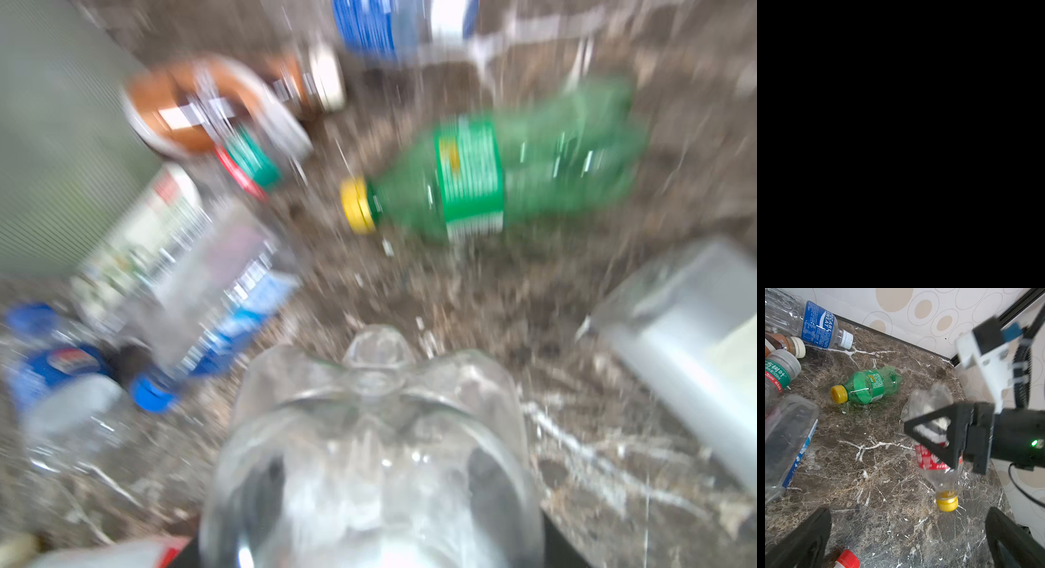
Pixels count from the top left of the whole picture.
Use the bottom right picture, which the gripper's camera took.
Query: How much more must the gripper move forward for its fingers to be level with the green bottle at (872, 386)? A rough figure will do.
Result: 10 inches
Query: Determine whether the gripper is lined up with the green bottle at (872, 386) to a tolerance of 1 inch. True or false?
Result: false
